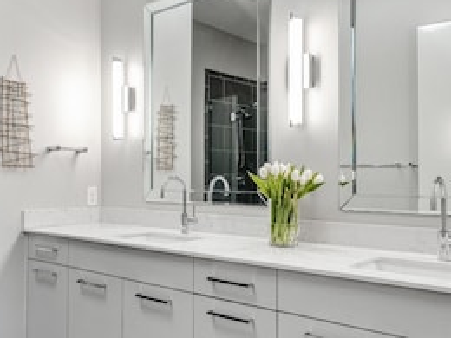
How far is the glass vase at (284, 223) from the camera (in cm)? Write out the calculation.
Edges: (284, 200), (284, 247)
Physical size ≈ 20.7 cm
Size in the image = 247 - 200 = 47 px
Focal length ≈ 500 px
Depth = focal length × physical size / size in the image = 500 × 20.7 / 47 = 220.2 cm
